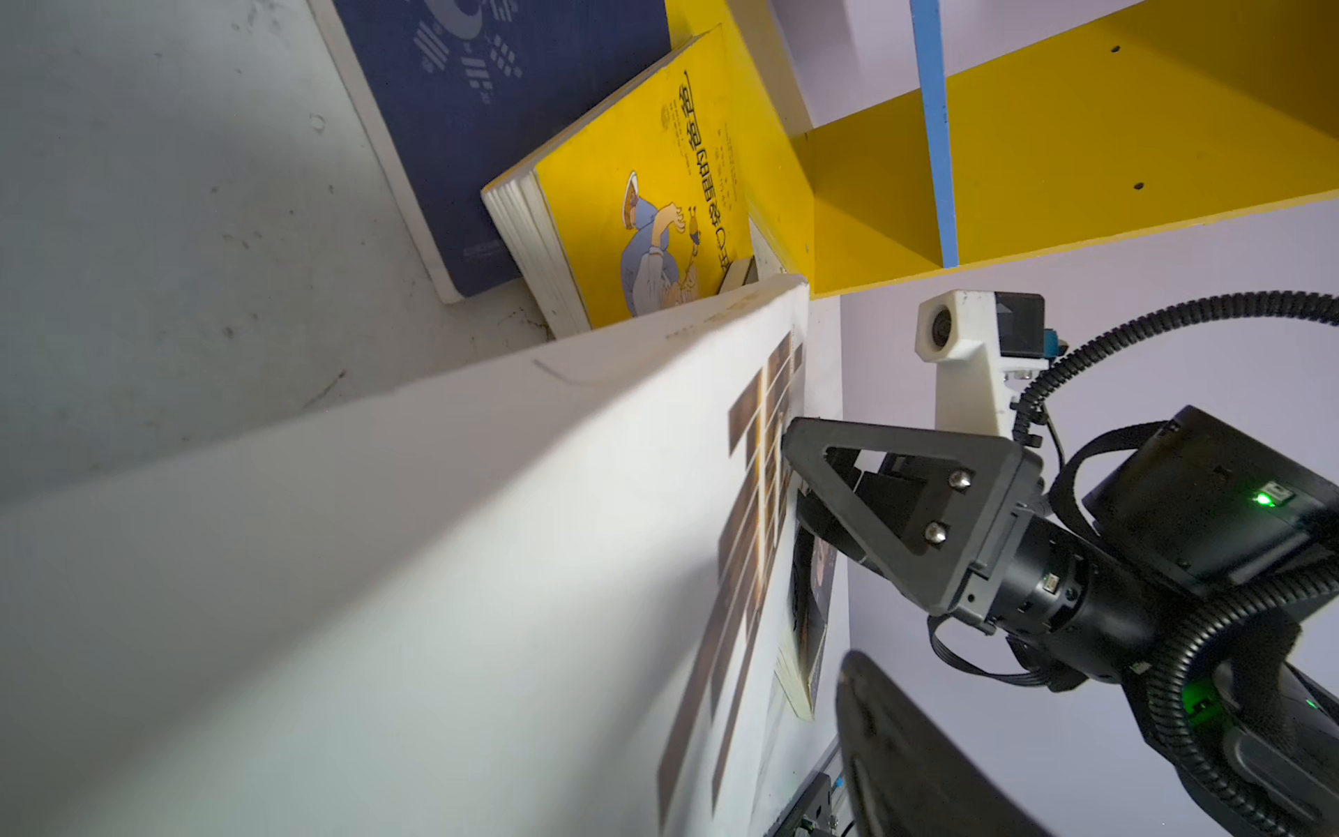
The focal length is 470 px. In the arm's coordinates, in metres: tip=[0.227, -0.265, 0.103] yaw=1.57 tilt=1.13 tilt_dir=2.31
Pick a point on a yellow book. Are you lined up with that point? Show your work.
Yellow book: pixel (621, 210)
Where the gripper would land if it went straight down: (406, 632)
Offset right in the image ≈ 0.052 m
Offset up in the image ≈ 0.143 m
Image right, in the arm's axes = (cos(yaw), sin(yaw)) = (cos(1.57), sin(1.57)) = (0.001, 1.000)
Image up, in the arm's axes = (-sin(yaw), cos(yaw)) = (-1.000, 0.001)
Move = offset right · image right + offset up · image up = 0.052 · (0.001, 1.000) + 0.143 · (-1.000, 0.001) = (-0.143, 0.052) m
Goal = tip + move = (0.227, -0.265) + (-0.143, 0.052) = (0.084, -0.213) m
Length of the move = √((-0.143)² + 0.052²) = 0.152 m
Lined up (within 0.02 m)? 0.152 ≥ 0.02, so no
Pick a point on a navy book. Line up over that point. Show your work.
Navy book: pixel (467, 77)
Where the gripper would land if it went straight down: (406, 632)
Offset right in the image ≈ -0.006 m (measured parallel to the ground, though from here the point appears right of the landing spot)
Offset up in the image ≈ 0.165 m
Image right, in the arm's axes = (cos(yaw), sin(yaw)) = (cos(1.57), sin(1.57)) = (0.001, 1.000)
Image up, in the arm's axes = (-sin(yaw), cos(yaw)) = (-1.000, 0.001)
Move = offset right · image right + offset up · image up = -0.006 · (0.001, 1.000) + 0.165 · (-1.000, 0.001) = (-0.165, -0.006) m
Goal = tip + move = (0.227, -0.265) + (-0.165, -0.006) = (0.062, -0.271) m
Length of the move = √((-0.165)² + (-0.006)²) = 0.165 m
Lined up before the move (within 0.02 m)? 0.165 ≥ 0.02, so no
